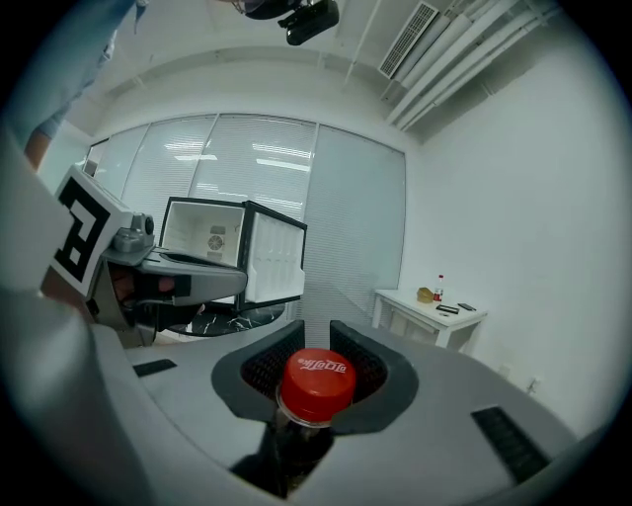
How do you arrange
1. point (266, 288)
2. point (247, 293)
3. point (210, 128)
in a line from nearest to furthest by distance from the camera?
point (247, 293) < point (266, 288) < point (210, 128)

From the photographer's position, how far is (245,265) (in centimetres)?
55.2

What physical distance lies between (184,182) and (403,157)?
2.328 meters

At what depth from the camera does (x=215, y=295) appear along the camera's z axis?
11.4 cm

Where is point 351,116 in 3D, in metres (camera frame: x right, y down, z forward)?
(0.366, -1.462, 1.338)

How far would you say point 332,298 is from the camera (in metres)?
1.296

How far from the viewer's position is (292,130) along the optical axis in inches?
48.88

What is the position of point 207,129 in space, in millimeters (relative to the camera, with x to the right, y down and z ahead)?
(-1126, -1191, 1078)

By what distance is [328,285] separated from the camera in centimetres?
129.2

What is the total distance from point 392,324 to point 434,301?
648 millimetres

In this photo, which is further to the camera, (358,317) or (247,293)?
(358,317)

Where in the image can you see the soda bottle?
[316,383]

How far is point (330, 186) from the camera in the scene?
51.21 inches

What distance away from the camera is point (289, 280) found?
0.780 m

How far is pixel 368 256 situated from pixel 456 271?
2.580 ft

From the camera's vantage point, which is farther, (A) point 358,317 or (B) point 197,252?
(A) point 358,317

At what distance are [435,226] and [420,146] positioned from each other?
1.120 metres

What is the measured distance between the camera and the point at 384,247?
139.6cm
